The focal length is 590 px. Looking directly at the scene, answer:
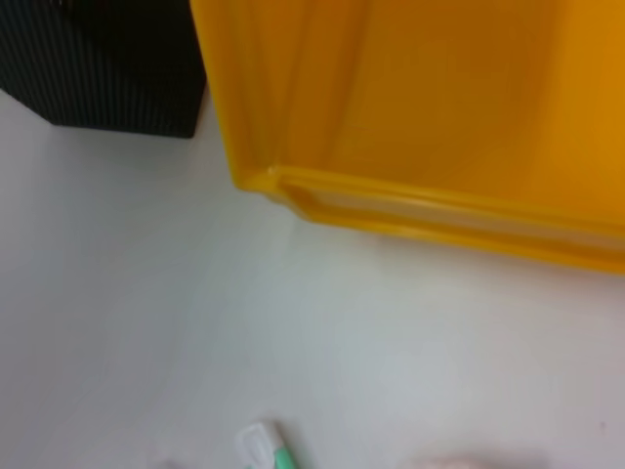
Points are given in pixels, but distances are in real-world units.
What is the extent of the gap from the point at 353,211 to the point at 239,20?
73mm

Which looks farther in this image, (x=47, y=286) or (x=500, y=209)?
(x=47, y=286)

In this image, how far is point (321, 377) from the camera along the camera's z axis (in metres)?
0.221

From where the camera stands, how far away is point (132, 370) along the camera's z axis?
0.237 metres

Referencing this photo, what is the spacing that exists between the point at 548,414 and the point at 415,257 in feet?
0.232

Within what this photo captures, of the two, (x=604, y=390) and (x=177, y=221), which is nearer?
(x=604, y=390)

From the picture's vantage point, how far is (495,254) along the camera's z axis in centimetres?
21.9

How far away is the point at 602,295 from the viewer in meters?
0.210

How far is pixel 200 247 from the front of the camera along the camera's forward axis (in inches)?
9.61

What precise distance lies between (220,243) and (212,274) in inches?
0.51

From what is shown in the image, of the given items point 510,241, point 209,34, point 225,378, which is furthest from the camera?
point 225,378

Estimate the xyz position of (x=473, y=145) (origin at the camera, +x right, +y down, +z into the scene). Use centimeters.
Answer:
(5.9, -3.5, 22.9)

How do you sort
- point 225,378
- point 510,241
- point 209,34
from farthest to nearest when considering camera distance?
point 225,378 → point 510,241 → point 209,34

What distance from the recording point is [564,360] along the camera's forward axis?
8.14 inches

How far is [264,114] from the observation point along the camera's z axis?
6.84 inches

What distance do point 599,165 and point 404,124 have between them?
0.073 metres

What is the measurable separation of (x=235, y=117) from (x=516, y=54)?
12.8 cm

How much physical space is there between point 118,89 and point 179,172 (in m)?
0.043

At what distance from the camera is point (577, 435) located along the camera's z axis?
20.0cm

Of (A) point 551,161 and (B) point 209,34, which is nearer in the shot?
(B) point 209,34

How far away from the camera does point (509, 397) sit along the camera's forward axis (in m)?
0.207

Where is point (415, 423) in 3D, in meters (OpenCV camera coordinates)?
(0.034, 0.067, 0.211)

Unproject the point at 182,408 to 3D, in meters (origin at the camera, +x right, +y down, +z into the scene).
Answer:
(-0.053, 0.066, 0.229)
